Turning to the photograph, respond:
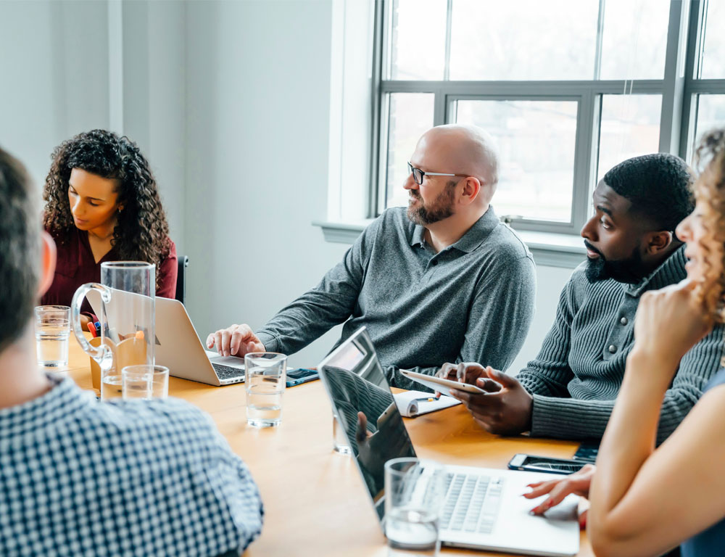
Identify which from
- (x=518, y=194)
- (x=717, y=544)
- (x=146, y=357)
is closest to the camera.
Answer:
(x=717, y=544)

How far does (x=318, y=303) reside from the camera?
2.44 m

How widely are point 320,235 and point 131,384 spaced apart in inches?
92.1

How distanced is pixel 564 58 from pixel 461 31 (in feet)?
1.61

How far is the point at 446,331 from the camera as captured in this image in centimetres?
218

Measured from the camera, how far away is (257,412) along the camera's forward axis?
4.89ft

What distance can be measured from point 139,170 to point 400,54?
1630mm

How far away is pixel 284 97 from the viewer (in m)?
3.67

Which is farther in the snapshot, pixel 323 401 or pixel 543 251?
pixel 543 251

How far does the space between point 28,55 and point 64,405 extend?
10.5ft

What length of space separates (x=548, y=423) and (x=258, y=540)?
66 centimetres

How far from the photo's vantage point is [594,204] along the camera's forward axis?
178cm

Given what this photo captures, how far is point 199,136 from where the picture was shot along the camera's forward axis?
13.1ft

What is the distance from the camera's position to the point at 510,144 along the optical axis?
11.2 ft

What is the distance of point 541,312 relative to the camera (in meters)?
3.09

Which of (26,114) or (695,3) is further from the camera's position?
(26,114)

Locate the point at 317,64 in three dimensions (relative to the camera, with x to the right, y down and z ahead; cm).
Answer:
(-20, -94, 354)

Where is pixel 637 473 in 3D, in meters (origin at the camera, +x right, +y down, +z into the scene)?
(0.34, 0.24, 1.00)

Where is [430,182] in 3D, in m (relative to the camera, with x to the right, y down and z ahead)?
(0.19, -0.27, 2.30)

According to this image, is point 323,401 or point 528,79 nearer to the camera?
point 323,401

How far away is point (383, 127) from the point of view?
12.3 ft

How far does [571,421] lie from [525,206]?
2.05 meters

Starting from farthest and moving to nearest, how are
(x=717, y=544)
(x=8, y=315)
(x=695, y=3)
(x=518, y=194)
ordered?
(x=518, y=194) → (x=695, y=3) → (x=717, y=544) → (x=8, y=315)
